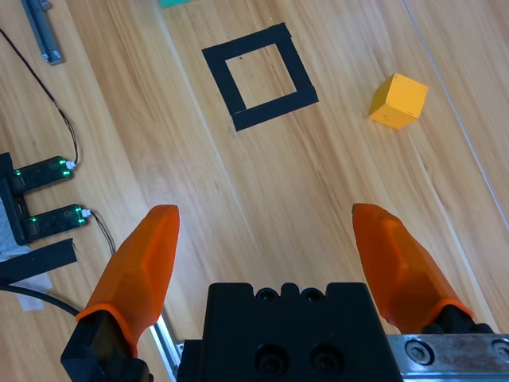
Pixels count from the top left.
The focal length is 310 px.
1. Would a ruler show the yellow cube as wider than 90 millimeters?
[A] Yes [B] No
[B] No
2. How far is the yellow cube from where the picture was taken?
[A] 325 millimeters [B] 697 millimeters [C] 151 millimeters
[A] 325 millimeters
